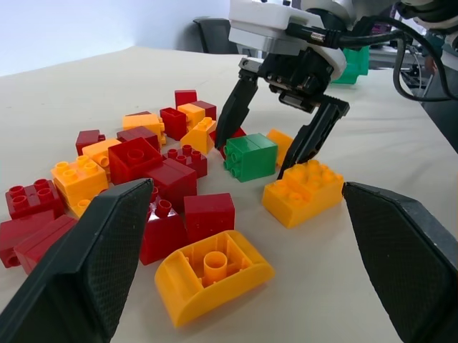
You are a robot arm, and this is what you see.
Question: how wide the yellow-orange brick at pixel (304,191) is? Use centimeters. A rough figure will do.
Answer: Approximately 4cm.

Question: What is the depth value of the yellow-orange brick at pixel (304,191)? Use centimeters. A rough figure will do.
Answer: Approximately 21cm.

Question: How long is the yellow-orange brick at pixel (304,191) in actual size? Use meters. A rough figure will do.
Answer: Approximately 0.06m.

